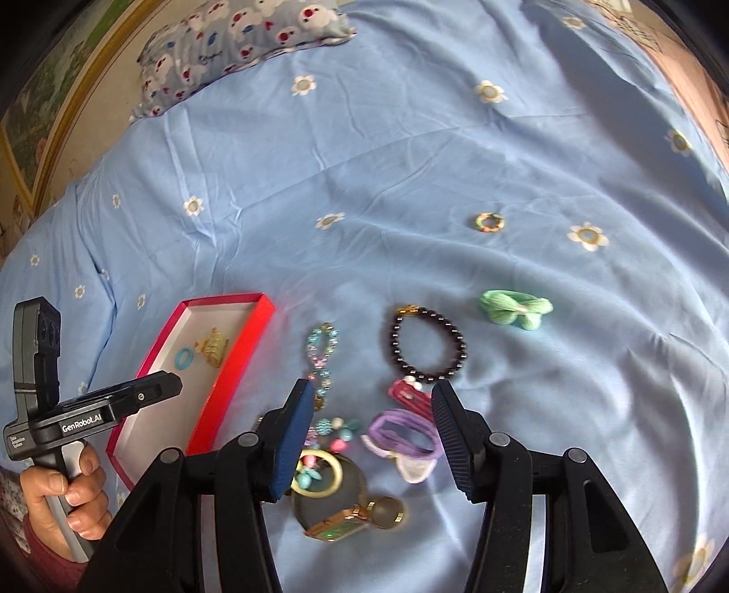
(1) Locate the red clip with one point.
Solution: (410, 394)
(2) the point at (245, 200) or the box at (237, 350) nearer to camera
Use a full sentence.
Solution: Out of the point at (245, 200) and the box at (237, 350), closest to the camera is the box at (237, 350).
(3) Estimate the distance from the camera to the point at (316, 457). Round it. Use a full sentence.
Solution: The camera's distance to the point at (316, 457) comes out to 0.17 metres.
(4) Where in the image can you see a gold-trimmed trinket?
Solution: (350, 519)
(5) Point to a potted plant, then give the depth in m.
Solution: The camera can't see the potted plant from here.
